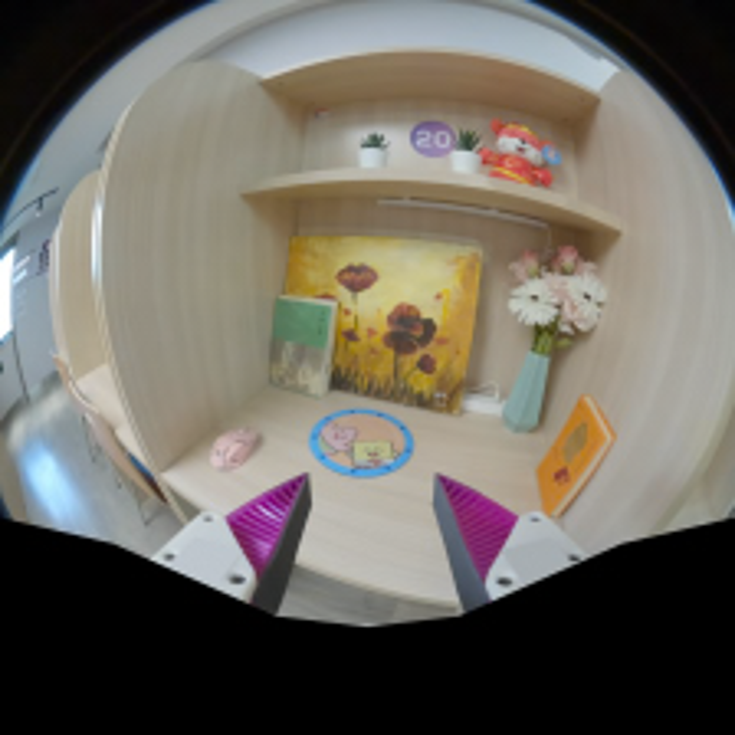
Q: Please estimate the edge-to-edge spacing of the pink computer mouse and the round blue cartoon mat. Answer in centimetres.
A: 10 cm
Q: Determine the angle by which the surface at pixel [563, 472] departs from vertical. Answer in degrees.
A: 7°
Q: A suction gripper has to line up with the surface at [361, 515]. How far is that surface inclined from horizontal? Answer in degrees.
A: 0°
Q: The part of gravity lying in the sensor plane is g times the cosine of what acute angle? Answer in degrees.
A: 26°
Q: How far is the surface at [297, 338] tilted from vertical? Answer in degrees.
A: 14°
